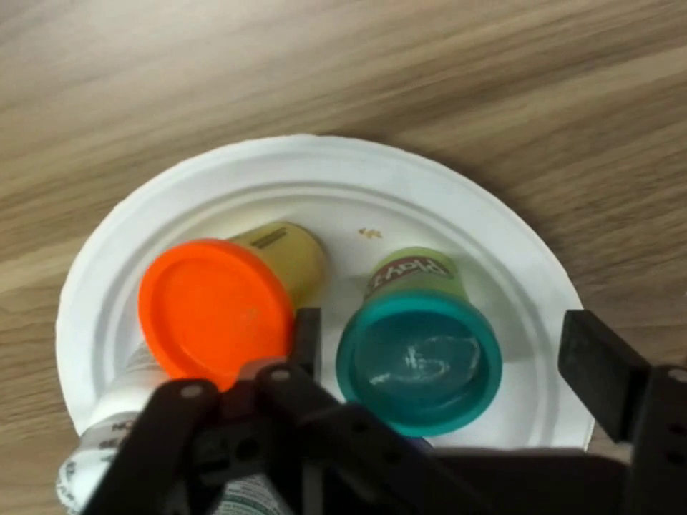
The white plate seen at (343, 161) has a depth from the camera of 0.17 m.
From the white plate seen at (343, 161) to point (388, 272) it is 0.04 m.
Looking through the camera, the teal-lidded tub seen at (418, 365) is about 0.16 m away.
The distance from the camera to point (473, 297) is 0.20 m.
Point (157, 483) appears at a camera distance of 0.08 m.
